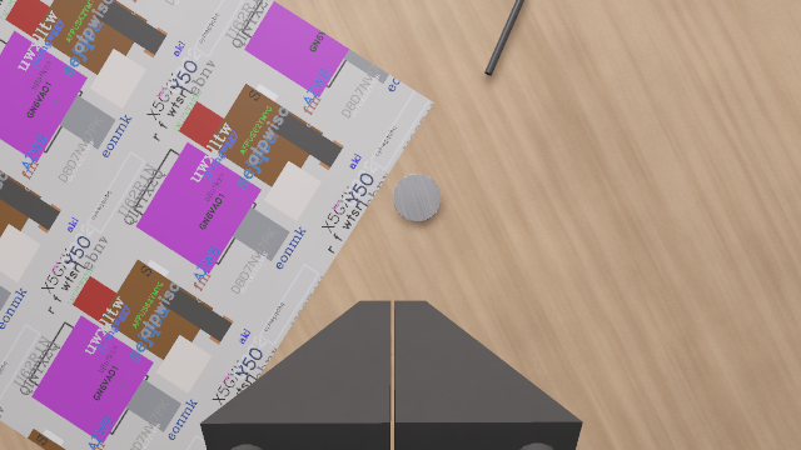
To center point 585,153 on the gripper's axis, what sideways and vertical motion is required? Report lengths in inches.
3.0 in to the right / 0.1 in up
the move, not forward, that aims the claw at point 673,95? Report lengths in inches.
4.4 in to the right / 0.9 in up
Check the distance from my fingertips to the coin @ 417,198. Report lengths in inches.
3.6 in
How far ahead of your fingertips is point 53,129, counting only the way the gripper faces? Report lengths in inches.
4.4 in
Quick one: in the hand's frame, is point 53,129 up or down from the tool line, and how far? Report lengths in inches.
0.4 in up
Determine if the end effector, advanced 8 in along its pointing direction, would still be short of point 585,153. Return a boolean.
false
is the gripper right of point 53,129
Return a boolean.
true
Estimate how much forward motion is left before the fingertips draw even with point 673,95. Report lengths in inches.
4.2 in
